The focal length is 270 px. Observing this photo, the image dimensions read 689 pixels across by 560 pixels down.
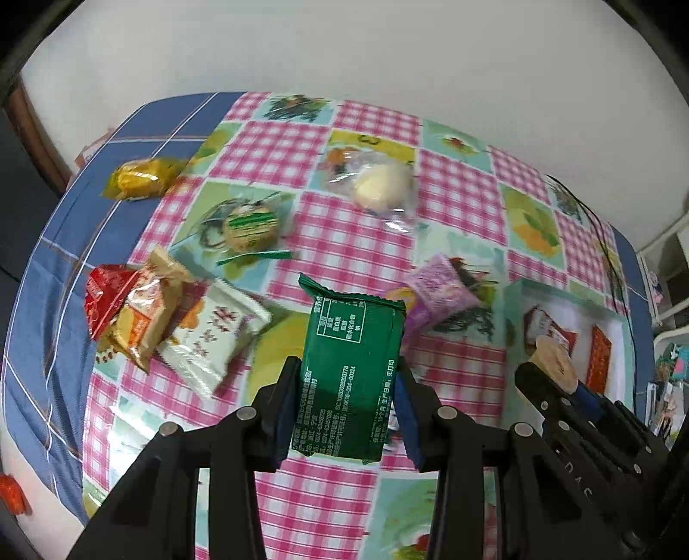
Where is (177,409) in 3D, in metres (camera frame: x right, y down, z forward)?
(-0.141, 0.097, 0.178)

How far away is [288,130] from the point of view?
30.3 centimetres

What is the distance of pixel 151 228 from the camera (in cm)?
23.5

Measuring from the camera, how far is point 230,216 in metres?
0.226

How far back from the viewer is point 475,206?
28.7cm

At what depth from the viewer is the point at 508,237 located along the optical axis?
0.279 meters

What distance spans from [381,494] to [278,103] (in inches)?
19.85

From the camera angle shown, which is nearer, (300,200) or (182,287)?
(182,287)

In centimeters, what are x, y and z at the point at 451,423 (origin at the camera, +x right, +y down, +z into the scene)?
(3.3, 3.8, 6.8)

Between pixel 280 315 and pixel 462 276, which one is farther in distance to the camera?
pixel 462 276

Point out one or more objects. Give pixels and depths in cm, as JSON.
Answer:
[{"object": "white sachet", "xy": [215, 335], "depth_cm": 18.8}, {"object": "flat green foil snack packet", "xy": [351, 370], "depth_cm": 10.4}]

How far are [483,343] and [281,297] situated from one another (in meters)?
0.196

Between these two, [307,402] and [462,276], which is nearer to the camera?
[307,402]

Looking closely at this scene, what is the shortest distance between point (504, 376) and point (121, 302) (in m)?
0.363

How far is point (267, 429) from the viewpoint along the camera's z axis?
69mm

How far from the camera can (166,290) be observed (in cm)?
18.3

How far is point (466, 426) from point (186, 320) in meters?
0.207

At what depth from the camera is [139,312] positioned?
0.573 ft
